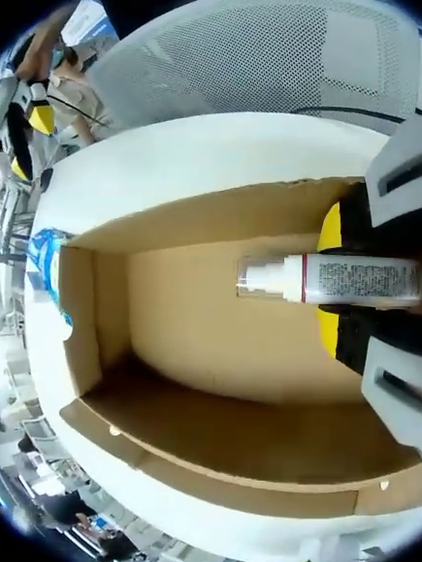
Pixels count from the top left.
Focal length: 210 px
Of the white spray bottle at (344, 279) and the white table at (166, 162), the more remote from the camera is the white table.
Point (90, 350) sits 17.3 centimetres from the camera.
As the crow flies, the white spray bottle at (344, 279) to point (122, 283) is 21.5 centimetres.
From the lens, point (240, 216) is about 11.2 centimetres away.
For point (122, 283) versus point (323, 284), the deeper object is point (122, 283).
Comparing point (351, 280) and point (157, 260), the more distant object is point (157, 260).
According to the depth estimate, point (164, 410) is 15.3 centimetres from the camera.
